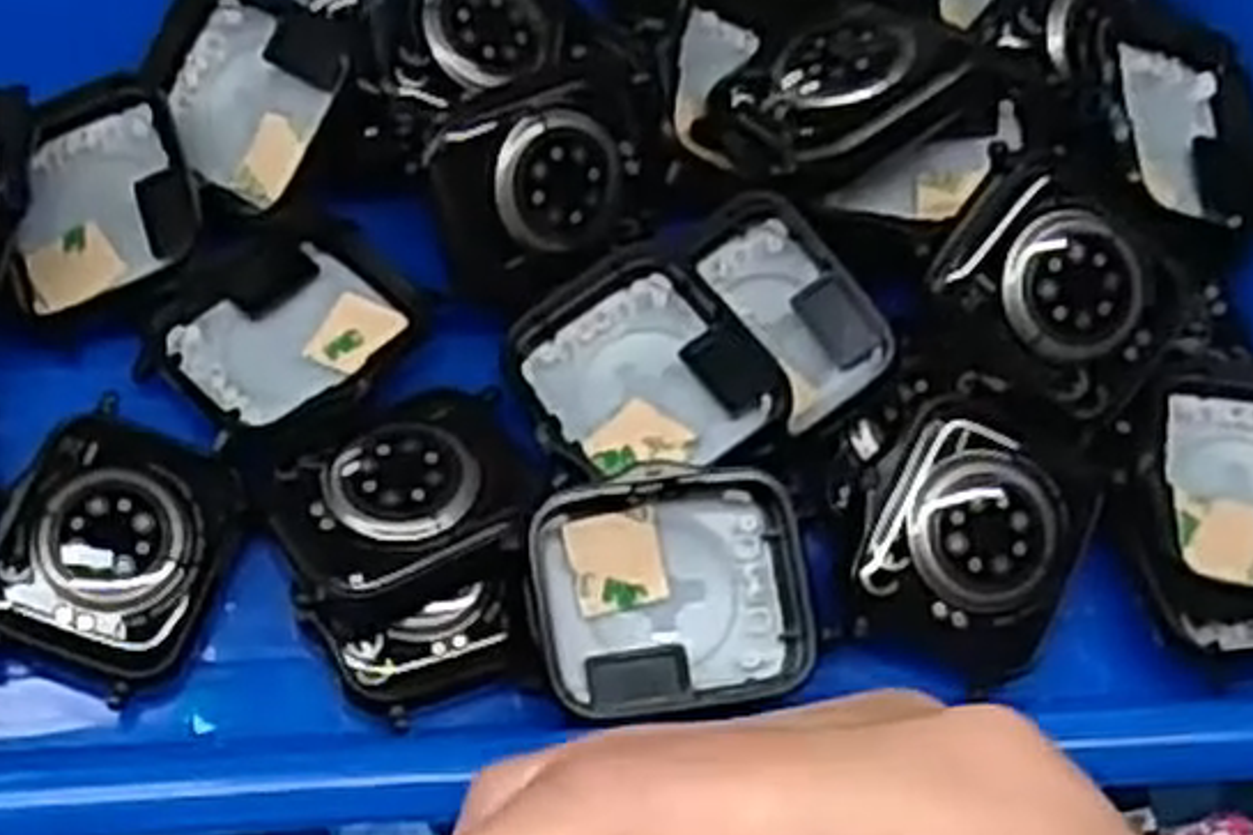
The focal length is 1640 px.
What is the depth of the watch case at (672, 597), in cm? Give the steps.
Opposite edges: (529, 600), (813, 600)
Real span ≈ 4.4 cm
Span in the image = 813 - 529 = 284 px
Distance from the camera = focal length * real span / span in the image = 1640 * 4.4 / 284 = 25.4 cm
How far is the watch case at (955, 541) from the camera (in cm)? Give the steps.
Opposite edges: (1016, 421), (905, 651)
Real span ≈ 4.2 cm
Span in the image = sqrt((1016 - 905)^2 + (651 - 421)^2) = 255 px
Distance from the camera = focal length * real span / span in the image = 1640 * 4.2 / 255 = 27.0 cm
